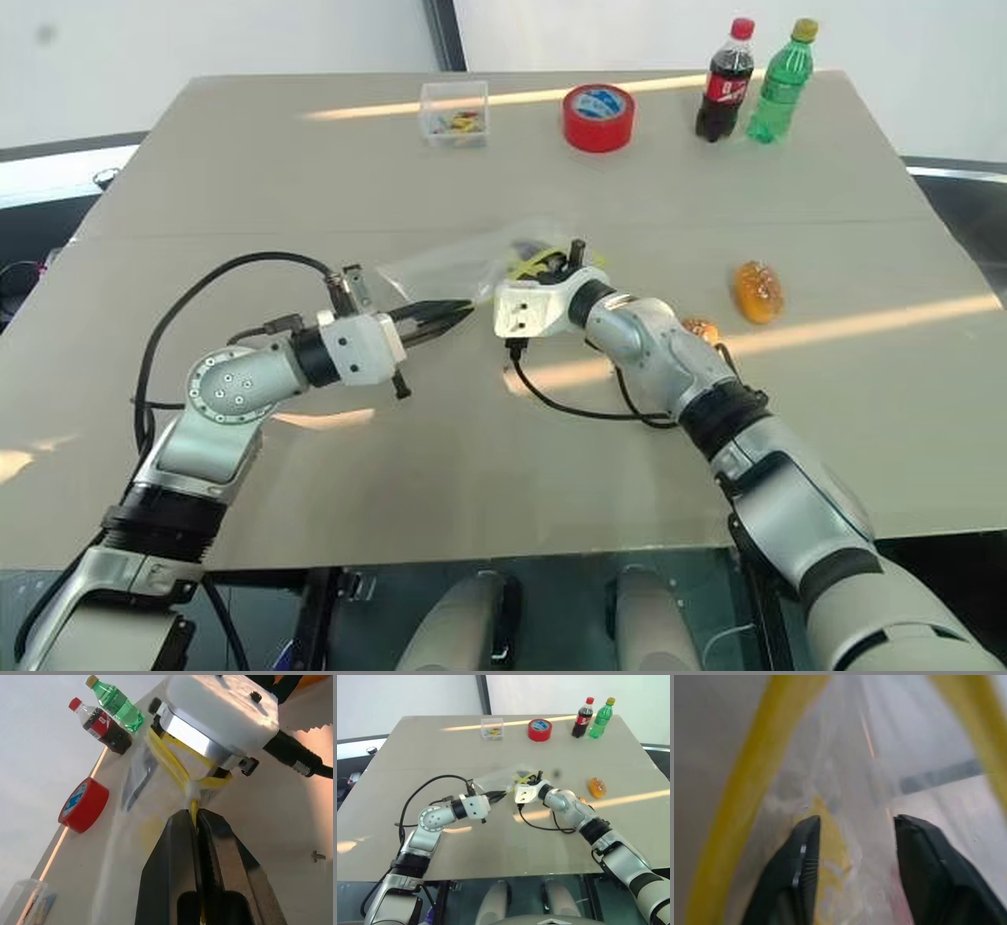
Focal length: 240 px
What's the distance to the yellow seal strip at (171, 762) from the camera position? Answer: 12.3 centimeters
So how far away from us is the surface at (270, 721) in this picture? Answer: 9.3 centimeters
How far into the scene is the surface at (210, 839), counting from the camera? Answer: 7.2 centimeters
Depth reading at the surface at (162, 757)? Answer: 12.6 centimeters
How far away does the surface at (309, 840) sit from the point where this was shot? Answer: 14.0 centimeters
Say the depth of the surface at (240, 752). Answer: 10.2 centimeters
